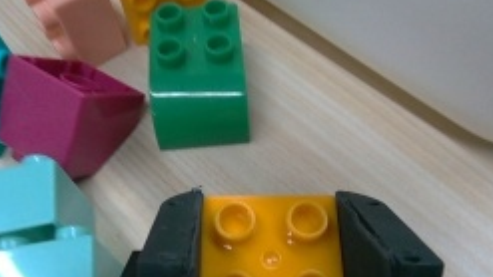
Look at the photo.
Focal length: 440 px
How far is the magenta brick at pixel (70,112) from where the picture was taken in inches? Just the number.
5.0

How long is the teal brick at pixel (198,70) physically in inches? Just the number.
1.9

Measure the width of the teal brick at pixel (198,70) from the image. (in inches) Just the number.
1.2

